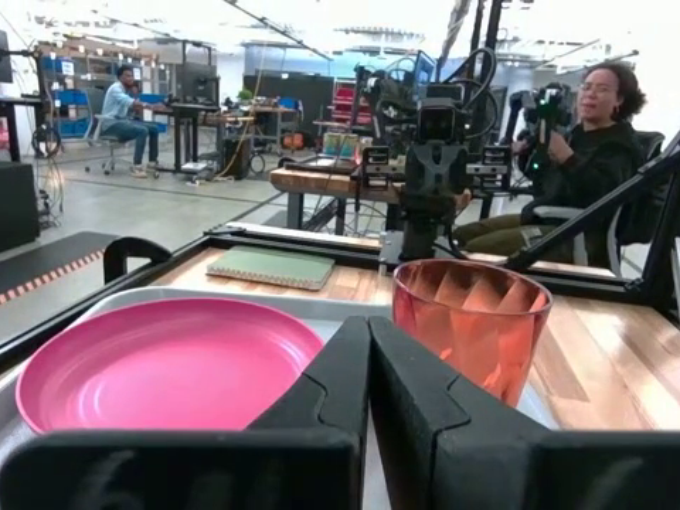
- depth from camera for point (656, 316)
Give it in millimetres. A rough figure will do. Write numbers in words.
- six hundred seventy-nine millimetres
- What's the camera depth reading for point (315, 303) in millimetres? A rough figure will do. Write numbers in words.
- five hundred fifty-six millimetres
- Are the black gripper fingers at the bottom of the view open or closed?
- The gripper is closed, with its two fingers pressed together.
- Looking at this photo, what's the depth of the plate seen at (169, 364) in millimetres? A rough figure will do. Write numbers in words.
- four hundred thirty-five millimetres
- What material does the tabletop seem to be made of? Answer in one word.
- Wood
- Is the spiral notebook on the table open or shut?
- The notebook is shut and lying flat.
